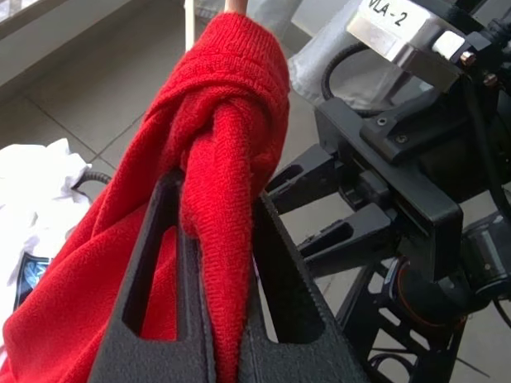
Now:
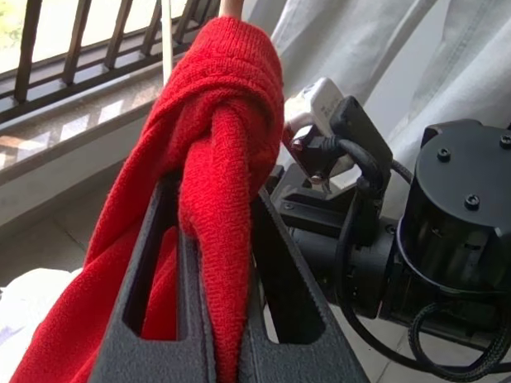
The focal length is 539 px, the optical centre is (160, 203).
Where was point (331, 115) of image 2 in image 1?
moved
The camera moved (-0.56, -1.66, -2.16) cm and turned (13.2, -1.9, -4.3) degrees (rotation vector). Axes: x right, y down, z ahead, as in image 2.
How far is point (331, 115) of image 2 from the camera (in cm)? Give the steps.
Same point in image 1: it moved, so can't triangulate
Depth by eye ≈ 26.6 cm
